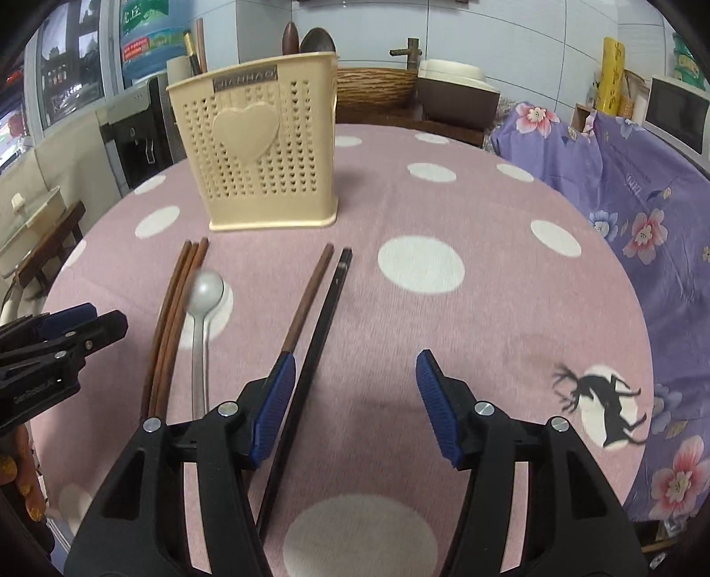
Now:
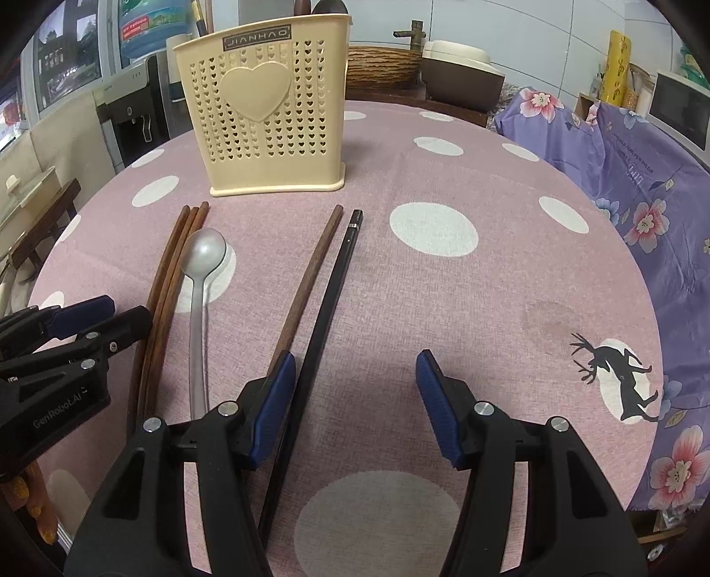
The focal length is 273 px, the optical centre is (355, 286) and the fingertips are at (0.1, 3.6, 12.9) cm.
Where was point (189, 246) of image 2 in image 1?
[190, 284]
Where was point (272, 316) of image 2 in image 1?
[265, 355]
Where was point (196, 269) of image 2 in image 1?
[197, 307]
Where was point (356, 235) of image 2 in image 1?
[344, 275]
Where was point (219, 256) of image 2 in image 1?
[217, 295]
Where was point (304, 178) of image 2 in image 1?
[296, 215]
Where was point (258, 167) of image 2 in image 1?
[252, 204]
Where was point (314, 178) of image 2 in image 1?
[306, 214]
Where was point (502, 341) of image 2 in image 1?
[480, 376]
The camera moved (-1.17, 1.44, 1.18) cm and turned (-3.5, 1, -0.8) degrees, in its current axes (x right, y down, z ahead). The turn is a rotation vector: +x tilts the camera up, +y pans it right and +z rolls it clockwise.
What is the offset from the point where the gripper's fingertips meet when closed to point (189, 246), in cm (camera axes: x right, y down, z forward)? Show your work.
Match in image 1: (190, 284)
Lens distortion: too large to triangulate
Estimated depth ≈ 16.2 cm
Right of the camera ≈ -11.4 cm
Down from the camera ≈ -2.8 cm
Offset = (right, down, depth) − fingertips = (-11.4, -2.8, 16.2) − (0.1, 3.6, 12.9) = (-11.5, -6.4, 3.3) cm
Between the fingers? no
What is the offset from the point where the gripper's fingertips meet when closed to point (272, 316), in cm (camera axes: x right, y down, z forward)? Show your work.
Match in image 1: (265, 355)
Lens distortion: too large to triangulate
Estimated depth ≈ 14.5 cm
Right of the camera ≈ -4.6 cm
Down from the camera ≈ 1.7 cm
Offset = (right, down, depth) − fingertips = (-4.6, 1.7, 14.5) − (0.1, 3.6, 12.9) = (-4.7, -1.9, 1.6) cm
Between the fingers? no
